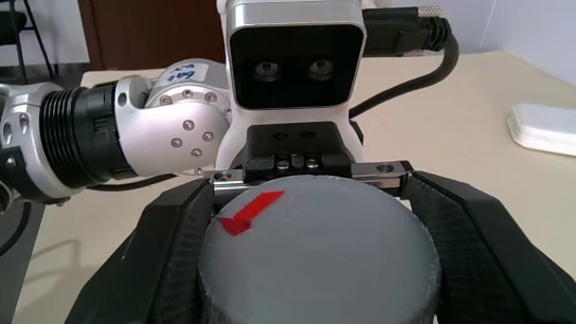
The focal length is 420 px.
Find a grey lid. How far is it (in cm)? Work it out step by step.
Location: (316, 268)
Edge pixels: (202, 279), (438, 279)
Apparent size = 438 - 202 = 236 px
Physical size ≈ 4.3 cm
Depth = focal length × physical size / apparent size = 420 × 4.3 / 236 = 7.7 cm
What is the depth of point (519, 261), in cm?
6.3
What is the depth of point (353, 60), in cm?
12.8
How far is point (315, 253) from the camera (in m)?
0.079
